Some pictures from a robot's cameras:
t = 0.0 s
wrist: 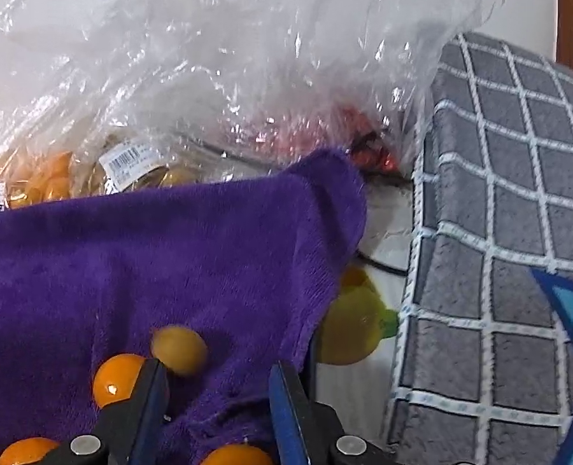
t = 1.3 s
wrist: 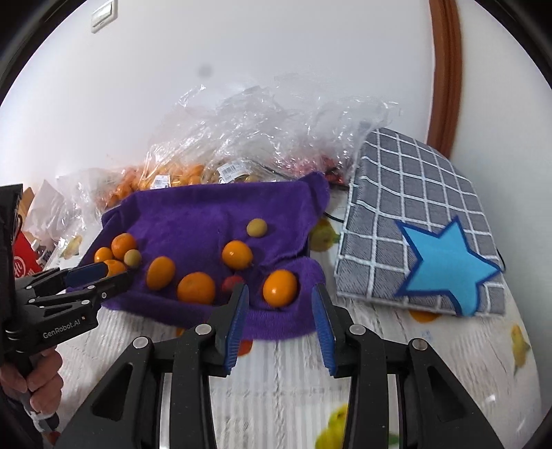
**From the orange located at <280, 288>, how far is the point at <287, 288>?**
0.6cm

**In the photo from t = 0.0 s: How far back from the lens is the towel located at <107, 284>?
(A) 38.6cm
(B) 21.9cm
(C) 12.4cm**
(B)

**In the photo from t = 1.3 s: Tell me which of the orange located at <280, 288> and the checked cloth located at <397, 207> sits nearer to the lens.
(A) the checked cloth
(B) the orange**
(B)

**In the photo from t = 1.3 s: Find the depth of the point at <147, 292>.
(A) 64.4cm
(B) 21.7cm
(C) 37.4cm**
(B)

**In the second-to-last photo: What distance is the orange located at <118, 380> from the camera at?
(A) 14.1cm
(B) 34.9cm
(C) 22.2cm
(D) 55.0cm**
(A)

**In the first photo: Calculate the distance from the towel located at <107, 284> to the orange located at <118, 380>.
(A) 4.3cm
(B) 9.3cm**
(B)

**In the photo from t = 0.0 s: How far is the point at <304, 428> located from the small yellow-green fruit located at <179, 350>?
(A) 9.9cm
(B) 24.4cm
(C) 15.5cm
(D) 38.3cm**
(A)

